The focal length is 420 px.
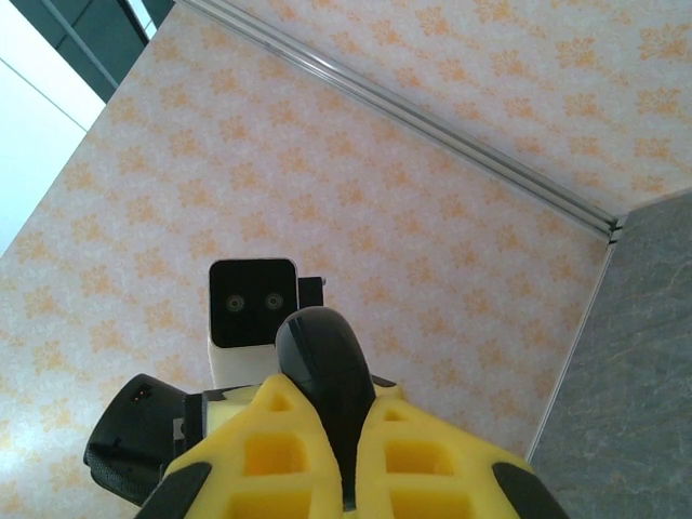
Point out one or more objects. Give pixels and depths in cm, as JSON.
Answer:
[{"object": "case", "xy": [324, 372], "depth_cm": 8.8}]

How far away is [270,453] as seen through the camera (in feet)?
0.232

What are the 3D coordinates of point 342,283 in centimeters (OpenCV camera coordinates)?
(-1.5, 5.0, 76.8)

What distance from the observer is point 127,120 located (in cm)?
76.7

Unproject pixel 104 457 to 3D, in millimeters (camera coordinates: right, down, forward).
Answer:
(-135, 110, 229)

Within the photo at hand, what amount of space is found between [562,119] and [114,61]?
2999 mm

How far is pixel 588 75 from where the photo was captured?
556mm

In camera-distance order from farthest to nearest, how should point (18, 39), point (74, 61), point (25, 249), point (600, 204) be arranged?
point (74, 61) > point (18, 39) > point (600, 204) > point (25, 249)

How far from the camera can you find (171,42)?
0.796 metres

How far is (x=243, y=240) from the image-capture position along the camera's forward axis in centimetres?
75.8

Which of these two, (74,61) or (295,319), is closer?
(295,319)

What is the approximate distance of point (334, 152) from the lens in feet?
2.623

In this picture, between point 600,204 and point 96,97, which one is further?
point 96,97

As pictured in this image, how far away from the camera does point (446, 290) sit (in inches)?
31.07

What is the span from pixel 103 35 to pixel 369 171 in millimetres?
2748

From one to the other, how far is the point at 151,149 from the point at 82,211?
0.161m

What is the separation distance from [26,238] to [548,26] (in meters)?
0.866

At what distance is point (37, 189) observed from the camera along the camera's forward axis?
2774 mm
